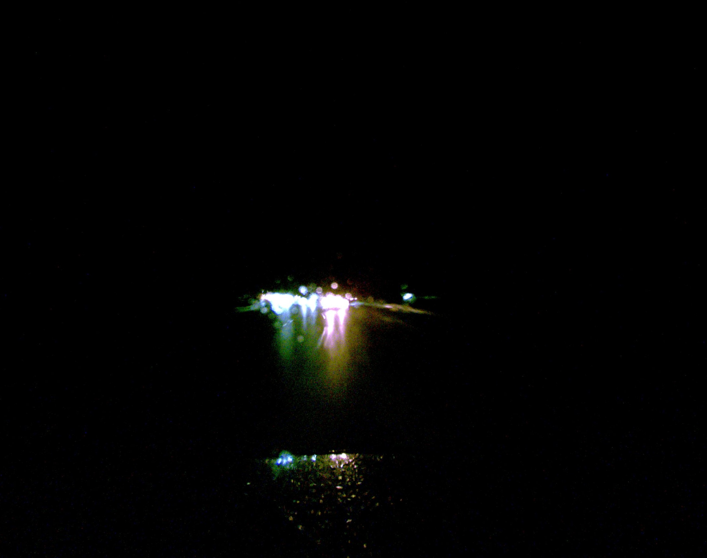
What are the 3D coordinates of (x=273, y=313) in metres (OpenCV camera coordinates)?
(-8.16, 3.47, 30.79)

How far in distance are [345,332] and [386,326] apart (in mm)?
2339

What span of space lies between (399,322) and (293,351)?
821 cm

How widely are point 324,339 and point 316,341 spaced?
67 centimetres

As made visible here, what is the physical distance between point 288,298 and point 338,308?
122ft

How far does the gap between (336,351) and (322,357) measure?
0.90 meters

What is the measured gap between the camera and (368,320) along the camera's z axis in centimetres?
1807

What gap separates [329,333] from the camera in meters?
13.0

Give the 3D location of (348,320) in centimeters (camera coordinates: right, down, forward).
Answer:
(-29, 261, 1899)

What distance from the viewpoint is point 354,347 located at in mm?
9429

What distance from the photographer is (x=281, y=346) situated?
34.0 ft

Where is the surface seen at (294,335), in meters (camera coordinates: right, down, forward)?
(-2.56, 2.44, 12.99)

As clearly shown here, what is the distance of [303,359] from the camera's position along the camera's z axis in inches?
314

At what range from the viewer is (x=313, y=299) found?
5506cm

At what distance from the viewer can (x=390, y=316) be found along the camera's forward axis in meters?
19.9

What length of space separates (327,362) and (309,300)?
4761 cm

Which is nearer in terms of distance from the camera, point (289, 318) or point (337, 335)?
point (337, 335)

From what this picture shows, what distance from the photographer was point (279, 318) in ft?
75.0

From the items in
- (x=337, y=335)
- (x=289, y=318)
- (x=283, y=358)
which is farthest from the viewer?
(x=289, y=318)

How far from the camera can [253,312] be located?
97.7ft

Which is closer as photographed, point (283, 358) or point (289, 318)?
point (283, 358)

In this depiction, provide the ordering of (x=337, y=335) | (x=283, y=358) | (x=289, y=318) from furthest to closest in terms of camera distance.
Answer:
1. (x=289, y=318)
2. (x=337, y=335)
3. (x=283, y=358)
